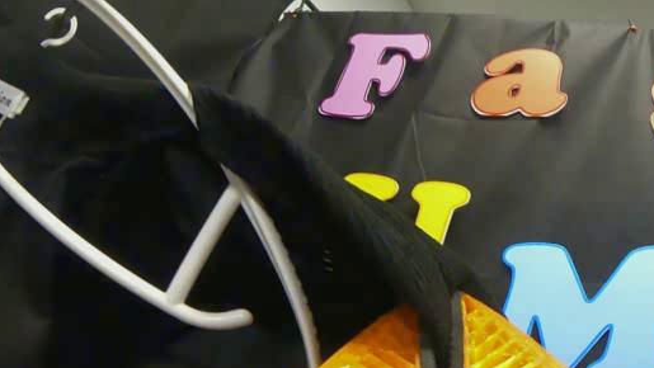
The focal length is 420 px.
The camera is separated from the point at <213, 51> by 1246mm.
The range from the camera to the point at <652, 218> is 545mm.
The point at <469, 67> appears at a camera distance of 938mm.
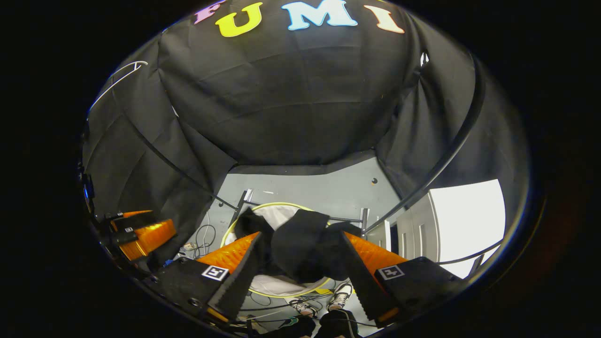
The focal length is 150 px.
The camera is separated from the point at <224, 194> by 990mm.
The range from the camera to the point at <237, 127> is 822mm.
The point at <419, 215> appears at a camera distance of 319mm.
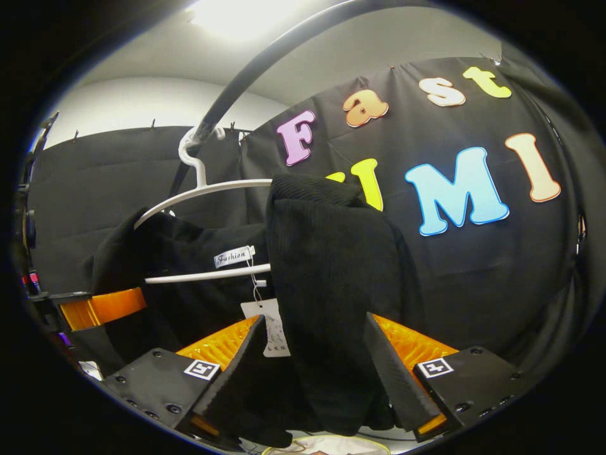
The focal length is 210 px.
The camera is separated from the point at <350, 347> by 139mm.
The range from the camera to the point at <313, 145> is 984mm.
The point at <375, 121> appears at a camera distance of 758mm.
